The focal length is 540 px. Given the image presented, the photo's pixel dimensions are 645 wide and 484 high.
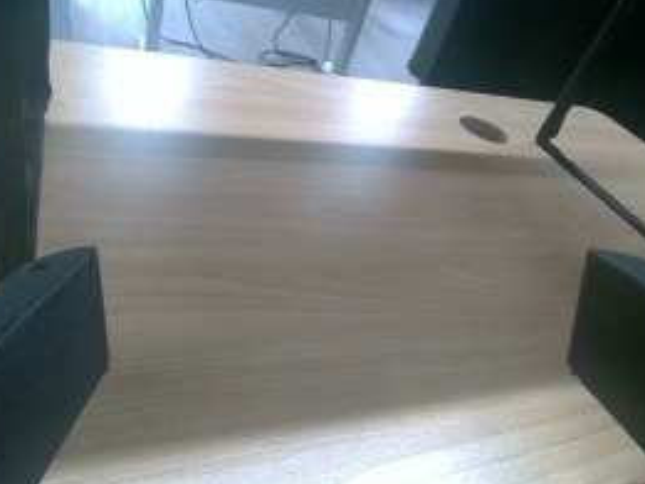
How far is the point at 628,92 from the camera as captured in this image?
3.185 ft

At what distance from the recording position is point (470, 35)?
4.706 feet

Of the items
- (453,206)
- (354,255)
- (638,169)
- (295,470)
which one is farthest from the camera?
(638,169)

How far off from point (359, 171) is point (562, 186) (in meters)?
0.195

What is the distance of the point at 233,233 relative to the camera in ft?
0.958

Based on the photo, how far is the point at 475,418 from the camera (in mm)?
237

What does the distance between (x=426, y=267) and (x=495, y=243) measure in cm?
7.1

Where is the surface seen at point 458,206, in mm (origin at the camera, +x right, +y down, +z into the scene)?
(96, -26, 387)

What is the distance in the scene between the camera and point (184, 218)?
0.951 ft

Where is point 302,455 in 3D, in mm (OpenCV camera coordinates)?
(-7, 79, 198)

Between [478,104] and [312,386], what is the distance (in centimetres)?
44.4

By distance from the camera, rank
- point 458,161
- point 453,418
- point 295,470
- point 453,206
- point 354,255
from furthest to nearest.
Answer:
point 458,161 > point 453,206 > point 354,255 > point 453,418 > point 295,470

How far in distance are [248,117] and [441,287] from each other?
201 mm

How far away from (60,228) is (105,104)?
0.463ft

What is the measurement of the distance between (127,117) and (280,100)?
141 millimetres

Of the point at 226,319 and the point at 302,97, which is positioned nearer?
the point at 226,319

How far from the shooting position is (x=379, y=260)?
0.309m

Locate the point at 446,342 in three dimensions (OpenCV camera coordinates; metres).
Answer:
(0.061, 0.050, 0.271)

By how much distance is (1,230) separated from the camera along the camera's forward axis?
145 millimetres

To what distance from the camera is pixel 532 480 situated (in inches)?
8.61

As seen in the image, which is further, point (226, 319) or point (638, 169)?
point (638, 169)

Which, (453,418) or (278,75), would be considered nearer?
(453,418)

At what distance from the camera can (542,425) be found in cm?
24.4
